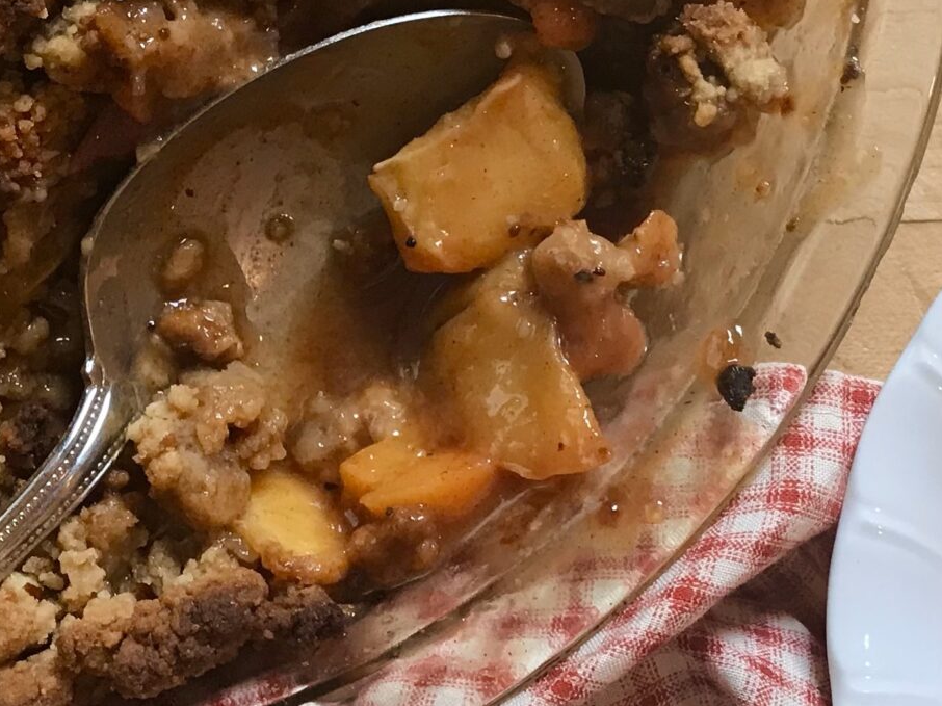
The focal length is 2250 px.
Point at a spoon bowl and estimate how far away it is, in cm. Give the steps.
Location: (283, 181)
Opposite edges: (92, 331), (512, 17)
Apparent size = sqrt((512 - 92)**2 + (331 - 17)**2) = 524 px
Physical size ~ 6.6 cm
Depth = focal length * physical size / apparent size = 2250 * 6.6 / 524 = 28.3 cm
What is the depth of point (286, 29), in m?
0.28
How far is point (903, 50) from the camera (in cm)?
28.2
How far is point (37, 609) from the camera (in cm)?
27.2
